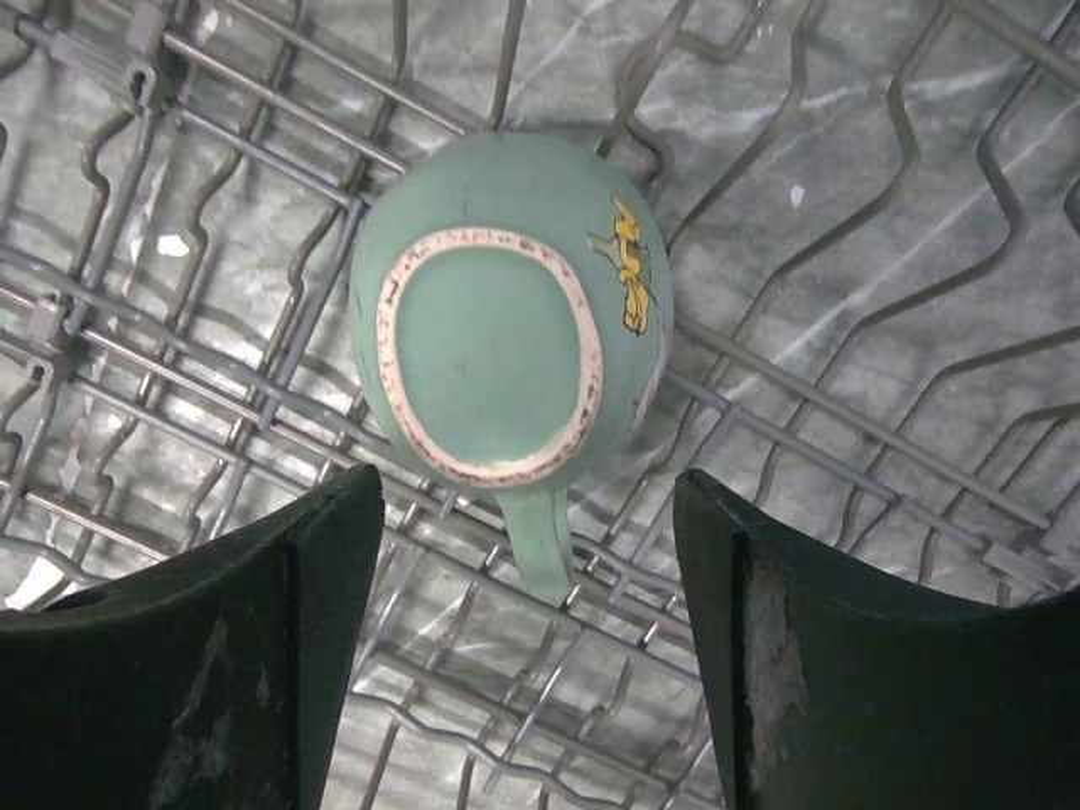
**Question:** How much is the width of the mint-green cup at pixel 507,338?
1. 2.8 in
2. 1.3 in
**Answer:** 1. 2.8 in

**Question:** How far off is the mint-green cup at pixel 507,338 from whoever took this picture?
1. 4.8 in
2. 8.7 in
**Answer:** 1. 4.8 in

